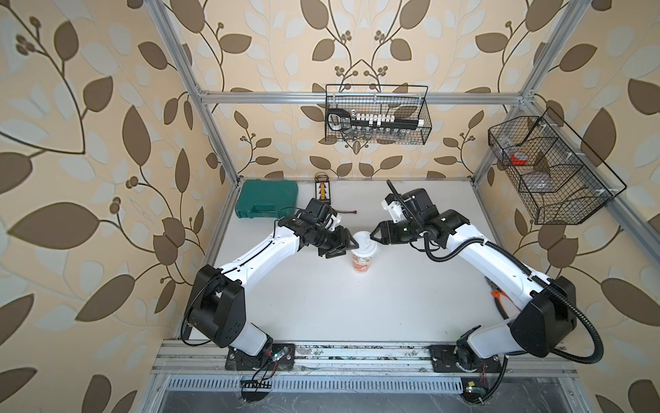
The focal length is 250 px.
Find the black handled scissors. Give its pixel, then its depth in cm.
(342, 113), 81.8 cm
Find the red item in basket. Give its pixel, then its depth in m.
(516, 161), 0.834 m
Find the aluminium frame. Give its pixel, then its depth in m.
(644, 228), 0.556 m
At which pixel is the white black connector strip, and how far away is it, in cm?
(364, 118), 83.1 cm
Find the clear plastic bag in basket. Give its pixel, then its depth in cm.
(536, 180), 80.6 cm
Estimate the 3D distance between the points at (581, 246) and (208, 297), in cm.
98.7
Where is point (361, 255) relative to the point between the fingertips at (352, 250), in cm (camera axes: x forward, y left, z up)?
-1.3, -3.0, -1.3
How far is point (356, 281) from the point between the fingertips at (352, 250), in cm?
17.1
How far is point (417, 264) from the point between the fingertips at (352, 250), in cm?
29.1
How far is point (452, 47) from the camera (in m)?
0.82
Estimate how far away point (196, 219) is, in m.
0.97
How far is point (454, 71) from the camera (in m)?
0.88
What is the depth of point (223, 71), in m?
0.89
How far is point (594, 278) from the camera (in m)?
0.69
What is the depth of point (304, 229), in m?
0.60
